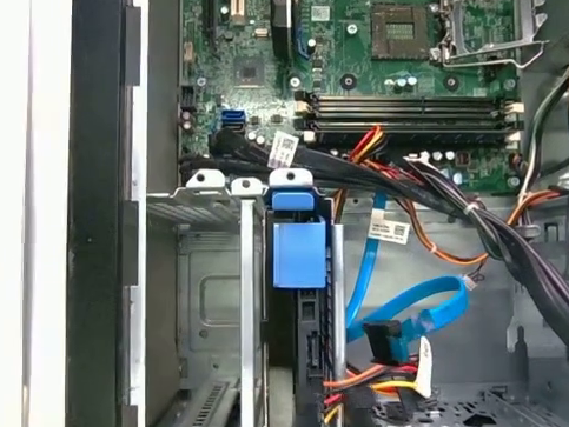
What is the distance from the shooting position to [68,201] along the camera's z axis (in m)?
0.17

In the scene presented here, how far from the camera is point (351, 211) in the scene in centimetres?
34.0

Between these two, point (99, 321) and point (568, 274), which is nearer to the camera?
point (99, 321)

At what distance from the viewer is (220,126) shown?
0.34 meters

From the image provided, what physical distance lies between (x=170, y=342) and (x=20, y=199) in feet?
0.53

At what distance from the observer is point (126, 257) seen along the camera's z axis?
175 millimetres

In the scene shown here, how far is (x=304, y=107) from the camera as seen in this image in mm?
318

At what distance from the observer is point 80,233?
0.17 m

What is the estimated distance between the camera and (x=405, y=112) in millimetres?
326

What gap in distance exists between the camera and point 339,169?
260 mm

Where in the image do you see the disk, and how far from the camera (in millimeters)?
(296, 258), 188 millimeters

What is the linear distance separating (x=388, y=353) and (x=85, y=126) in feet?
0.49

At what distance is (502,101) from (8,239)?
0.37 meters

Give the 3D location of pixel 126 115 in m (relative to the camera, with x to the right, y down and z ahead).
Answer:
(-0.059, -0.037, 0.180)

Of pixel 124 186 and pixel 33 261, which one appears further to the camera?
pixel 33 261

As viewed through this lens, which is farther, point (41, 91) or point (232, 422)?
point (41, 91)

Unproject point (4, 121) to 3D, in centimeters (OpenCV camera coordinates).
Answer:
(-20.9, -6.8, 35.6)

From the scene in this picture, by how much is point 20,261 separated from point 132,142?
8.84 inches
